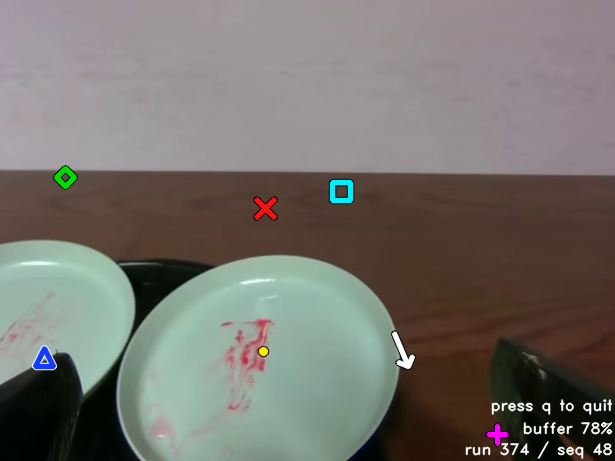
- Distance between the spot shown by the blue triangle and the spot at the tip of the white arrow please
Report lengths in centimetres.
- roughly 26.3 centimeters
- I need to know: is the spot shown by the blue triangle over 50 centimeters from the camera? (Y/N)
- N
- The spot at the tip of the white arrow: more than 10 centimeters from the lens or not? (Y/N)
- Y
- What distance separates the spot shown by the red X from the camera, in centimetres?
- roughly 52.2 centimeters
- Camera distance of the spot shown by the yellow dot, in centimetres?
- roughly 28.8 centimeters
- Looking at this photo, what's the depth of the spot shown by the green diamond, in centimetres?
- roughly 57.6 centimeters
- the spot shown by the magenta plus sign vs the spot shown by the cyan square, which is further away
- the spot shown by the cyan square
